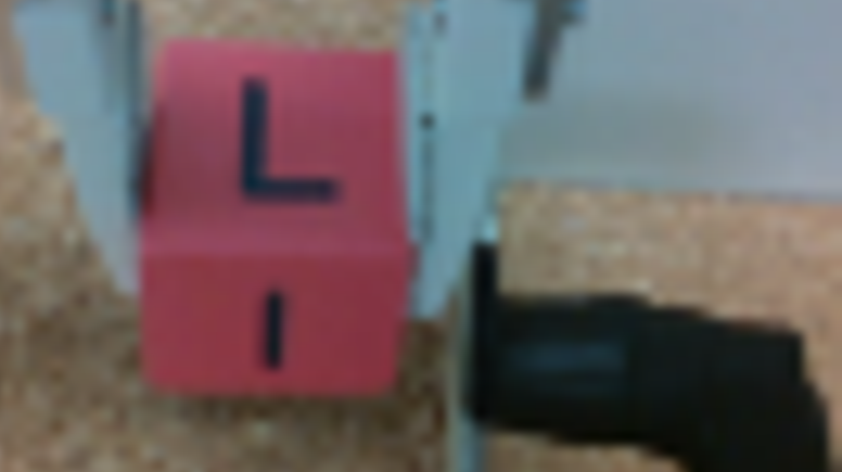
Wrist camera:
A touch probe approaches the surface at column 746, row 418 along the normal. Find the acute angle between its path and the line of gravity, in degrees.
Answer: 15
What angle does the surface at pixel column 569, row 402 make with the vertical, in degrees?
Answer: 35
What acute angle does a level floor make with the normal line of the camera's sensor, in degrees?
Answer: 55
